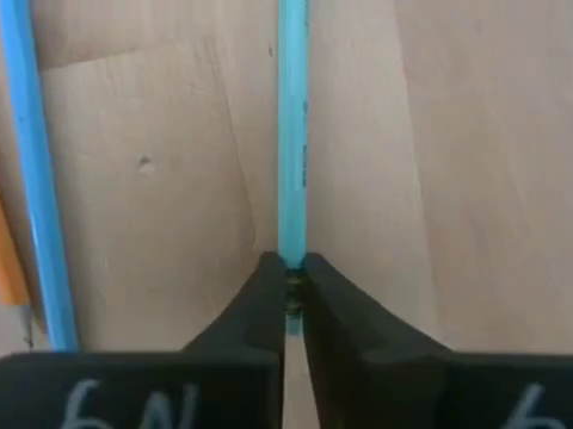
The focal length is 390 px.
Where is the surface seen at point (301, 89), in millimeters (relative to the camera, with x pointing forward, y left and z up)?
(89, -3, 28)

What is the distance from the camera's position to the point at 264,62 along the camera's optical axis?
8.7 cm

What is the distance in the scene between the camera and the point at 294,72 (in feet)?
0.288

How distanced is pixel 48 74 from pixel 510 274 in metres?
0.122

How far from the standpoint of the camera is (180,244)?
9.2cm

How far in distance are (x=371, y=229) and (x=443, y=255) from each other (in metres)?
0.020

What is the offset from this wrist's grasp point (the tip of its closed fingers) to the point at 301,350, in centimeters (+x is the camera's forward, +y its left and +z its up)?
(-1.0, -0.1, -1.7)

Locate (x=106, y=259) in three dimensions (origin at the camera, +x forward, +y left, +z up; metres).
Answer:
(0.090, 0.043, -0.011)

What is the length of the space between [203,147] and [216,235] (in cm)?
2.1

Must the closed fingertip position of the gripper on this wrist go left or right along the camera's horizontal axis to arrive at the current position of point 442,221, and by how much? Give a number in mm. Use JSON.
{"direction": "right", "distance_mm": 35}

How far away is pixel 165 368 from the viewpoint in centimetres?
3.3

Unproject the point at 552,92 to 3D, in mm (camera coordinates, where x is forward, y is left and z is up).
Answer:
(96, -63, 29)

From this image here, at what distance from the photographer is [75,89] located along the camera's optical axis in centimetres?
8.3

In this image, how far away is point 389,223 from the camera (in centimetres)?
9.7

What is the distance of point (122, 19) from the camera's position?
3.20 inches

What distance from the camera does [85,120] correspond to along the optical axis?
0.276 feet

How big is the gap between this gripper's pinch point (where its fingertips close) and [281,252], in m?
0.018

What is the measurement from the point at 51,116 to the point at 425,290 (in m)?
0.099

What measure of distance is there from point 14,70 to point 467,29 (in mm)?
101

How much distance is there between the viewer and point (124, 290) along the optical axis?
0.302ft

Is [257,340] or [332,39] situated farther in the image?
[332,39]

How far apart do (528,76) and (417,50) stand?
2.8cm

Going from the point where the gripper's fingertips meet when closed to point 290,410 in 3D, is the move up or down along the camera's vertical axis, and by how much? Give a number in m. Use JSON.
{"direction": "down", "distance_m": 0.034}

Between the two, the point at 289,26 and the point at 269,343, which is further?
the point at 289,26

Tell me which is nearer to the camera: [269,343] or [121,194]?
[269,343]
